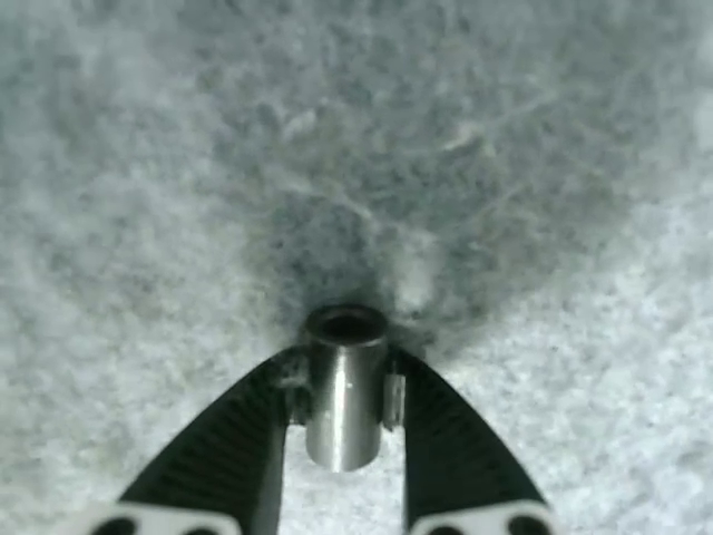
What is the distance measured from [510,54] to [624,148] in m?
0.04

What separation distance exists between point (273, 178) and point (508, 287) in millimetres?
71

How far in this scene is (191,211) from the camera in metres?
0.13

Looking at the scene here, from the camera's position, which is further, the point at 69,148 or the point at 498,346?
the point at 498,346

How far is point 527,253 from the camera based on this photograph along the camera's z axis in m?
0.14

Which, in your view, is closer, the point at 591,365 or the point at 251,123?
the point at 251,123

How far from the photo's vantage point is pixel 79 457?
0.17 m

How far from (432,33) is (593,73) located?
38 mm

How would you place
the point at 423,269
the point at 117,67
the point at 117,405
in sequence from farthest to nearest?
the point at 117,405
the point at 423,269
the point at 117,67

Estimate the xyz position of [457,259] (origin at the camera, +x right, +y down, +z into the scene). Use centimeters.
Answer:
(2.4, -0.3, 13.9)

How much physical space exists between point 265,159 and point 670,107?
9.9 centimetres

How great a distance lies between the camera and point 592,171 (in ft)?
0.42

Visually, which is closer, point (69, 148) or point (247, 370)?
point (69, 148)

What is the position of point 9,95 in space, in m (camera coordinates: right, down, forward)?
(-0.088, -0.042, 0.123)

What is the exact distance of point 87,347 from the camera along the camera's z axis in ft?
0.50

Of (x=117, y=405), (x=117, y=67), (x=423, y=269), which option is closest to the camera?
(x=117, y=67)

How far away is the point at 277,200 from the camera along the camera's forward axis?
133 millimetres

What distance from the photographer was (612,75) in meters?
0.12

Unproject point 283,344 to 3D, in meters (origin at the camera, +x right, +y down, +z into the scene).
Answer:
(-0.026, 0.023, 0.151)

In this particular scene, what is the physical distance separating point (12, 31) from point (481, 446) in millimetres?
139

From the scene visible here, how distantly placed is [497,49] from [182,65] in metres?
0.07

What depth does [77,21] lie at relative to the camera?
11.5 centimetres

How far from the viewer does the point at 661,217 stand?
0.13 m
